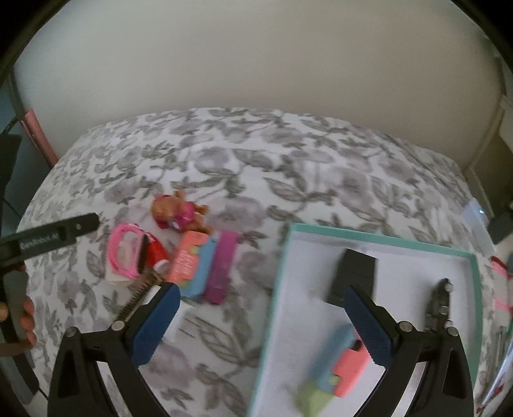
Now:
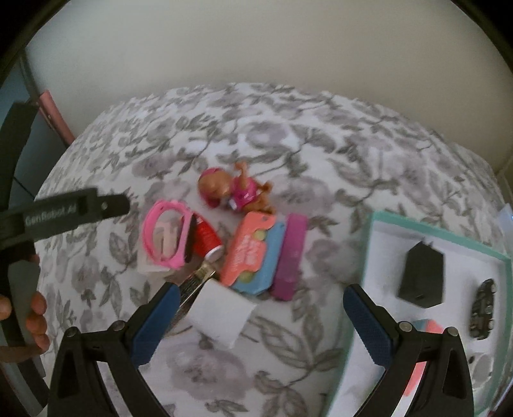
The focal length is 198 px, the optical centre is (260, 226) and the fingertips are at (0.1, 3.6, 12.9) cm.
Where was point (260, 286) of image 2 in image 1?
[193, 292]
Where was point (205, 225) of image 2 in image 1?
[156, 243]
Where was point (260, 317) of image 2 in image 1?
[198, 317]
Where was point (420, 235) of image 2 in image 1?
[350, 242]
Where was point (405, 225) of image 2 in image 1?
[332, 234]
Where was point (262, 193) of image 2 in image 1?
[198, 215]
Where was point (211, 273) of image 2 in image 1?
[159, 281]
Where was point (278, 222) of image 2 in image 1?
[210, 238]
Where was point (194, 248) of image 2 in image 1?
[146, 262]
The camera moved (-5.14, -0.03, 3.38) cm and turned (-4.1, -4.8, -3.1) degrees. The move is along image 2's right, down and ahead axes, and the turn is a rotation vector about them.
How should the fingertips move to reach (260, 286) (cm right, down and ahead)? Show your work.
In image 1: (193, 292)
Lens distortion: too large to triangulate
Depth: about 14.9 cm
Right of the camera: about 0.0 cm
Down from the camera: about 4.7 cm
Offset = (right, down, depth) - fingertips = (0.0, 4.7, 14.9) - (0.1, 3.6, 12.9) = (-0.1, 1.1, 2.0) cm
Between the fingers? no
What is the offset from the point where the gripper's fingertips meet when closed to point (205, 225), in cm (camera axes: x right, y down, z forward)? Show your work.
In image 1: (156, 243)
Lens distortion: too large to triangulate
Depth: about 18.0 cm
Right of the camera = (x - centre x) * depth / focal length = (205 - 260) * 18.0 / 198 = -5.0 cm
Down from the camera = (y - centre y) * depth / focal length = (225 - 226) * 18.0 / 198 = -0.1 cm
Offset = (right, down, depth) - fingertips = (-5.0, -0.1, 18.0) - (0.1, 3.6, 12.9) = (-5.1, -3.7, 5.1) cm
Between the fingers? no
